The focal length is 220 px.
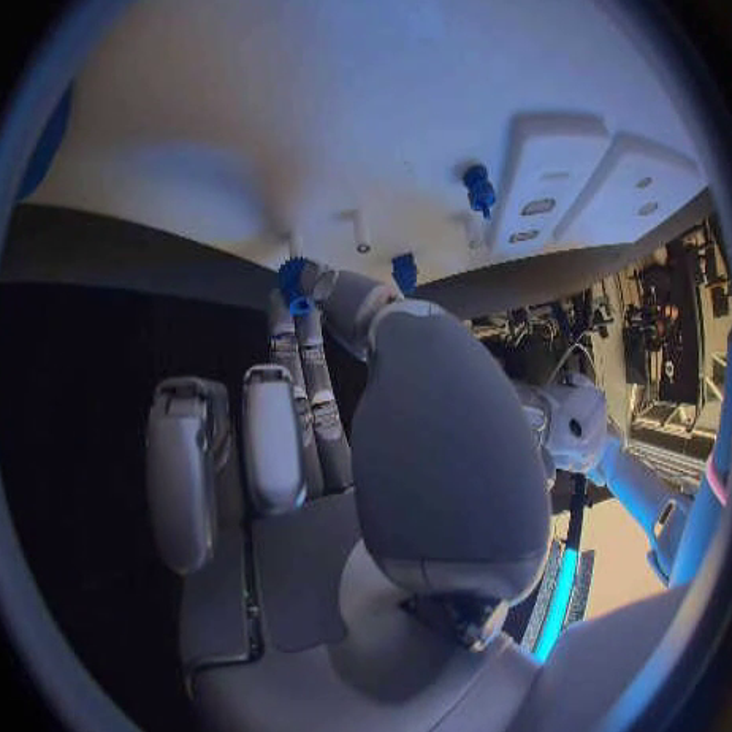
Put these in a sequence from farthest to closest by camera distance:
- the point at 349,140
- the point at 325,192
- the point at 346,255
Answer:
the point at 346,255 > the point at 325,192 > the point at 349,140

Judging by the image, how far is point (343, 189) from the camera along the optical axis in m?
0.092

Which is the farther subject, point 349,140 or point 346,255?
point 346,255

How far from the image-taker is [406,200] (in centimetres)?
10.6

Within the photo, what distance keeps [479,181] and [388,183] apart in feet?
0.152

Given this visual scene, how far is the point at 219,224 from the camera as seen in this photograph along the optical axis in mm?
88

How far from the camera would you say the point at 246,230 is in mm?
100

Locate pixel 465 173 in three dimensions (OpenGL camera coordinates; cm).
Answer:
(5.1, 7.9, -8.7)

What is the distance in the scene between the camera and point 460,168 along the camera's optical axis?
0.084 m

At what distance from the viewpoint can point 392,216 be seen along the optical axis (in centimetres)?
11.9

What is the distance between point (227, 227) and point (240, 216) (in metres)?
0.011

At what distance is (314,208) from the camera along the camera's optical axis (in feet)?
0.328

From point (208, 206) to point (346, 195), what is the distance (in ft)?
0.226

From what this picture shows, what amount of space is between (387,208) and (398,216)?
0.011m

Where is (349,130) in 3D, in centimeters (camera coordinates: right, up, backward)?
(-0.6, 7.1, -6.2)

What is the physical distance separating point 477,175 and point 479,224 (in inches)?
2.08

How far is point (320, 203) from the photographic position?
0.321 feet

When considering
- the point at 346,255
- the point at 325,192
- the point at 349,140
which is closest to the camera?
the point at 349,140

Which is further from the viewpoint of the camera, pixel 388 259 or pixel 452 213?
pixel 388 259

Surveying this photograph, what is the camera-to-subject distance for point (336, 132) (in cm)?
6.2

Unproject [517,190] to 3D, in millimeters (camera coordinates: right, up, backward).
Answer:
(84, 77, -86)

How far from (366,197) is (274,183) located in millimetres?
47

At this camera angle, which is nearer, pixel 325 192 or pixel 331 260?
pixel 325 192
